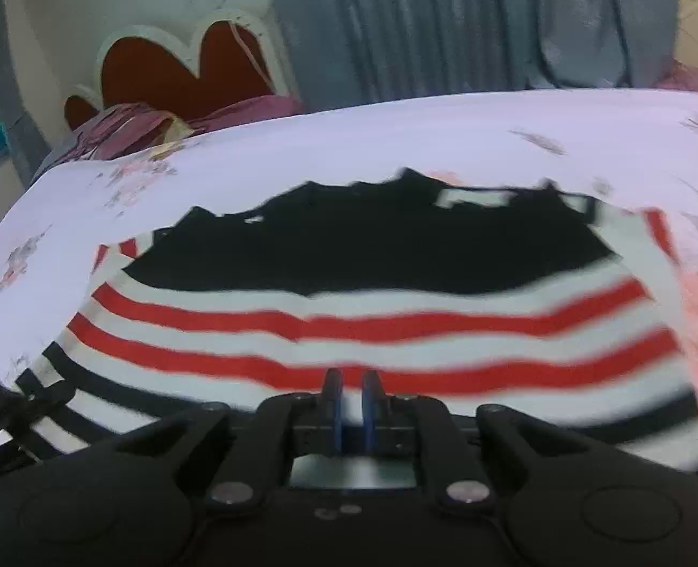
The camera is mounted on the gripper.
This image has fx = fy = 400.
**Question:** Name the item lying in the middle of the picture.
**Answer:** A striped piece of clothing

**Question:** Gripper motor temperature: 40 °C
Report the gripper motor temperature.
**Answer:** 40 °C

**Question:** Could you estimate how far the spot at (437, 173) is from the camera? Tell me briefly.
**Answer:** 33.9 cm from the camera.

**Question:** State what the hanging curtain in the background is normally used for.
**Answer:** It is normally used to cover a window or opening for privacy and to block light.

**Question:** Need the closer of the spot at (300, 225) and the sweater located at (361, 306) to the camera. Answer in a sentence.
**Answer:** It looks like the sweater located at (361, 306) is nearer.

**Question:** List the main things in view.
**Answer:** Striped garment, floral sheet, grey-blue curtain, headboard, folded fabric, black gripper

